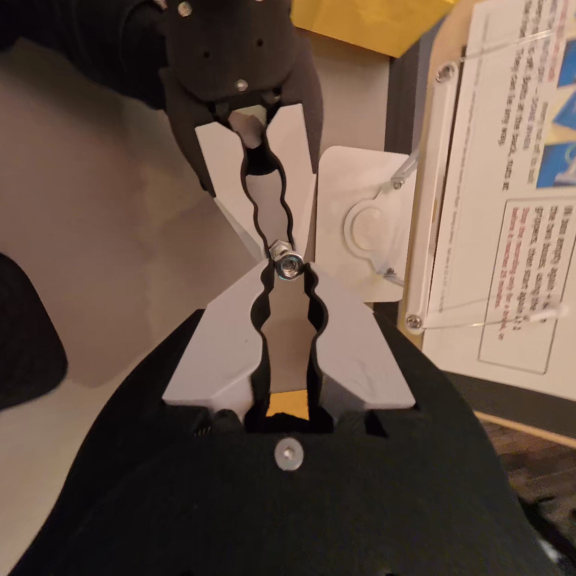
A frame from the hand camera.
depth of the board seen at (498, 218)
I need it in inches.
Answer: The depth is 7.2 inches.
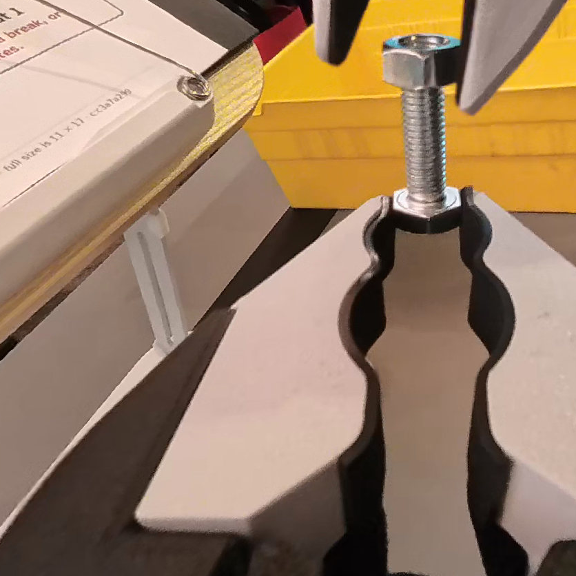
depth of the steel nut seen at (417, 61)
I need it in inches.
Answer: The depth is 4.1 inches.
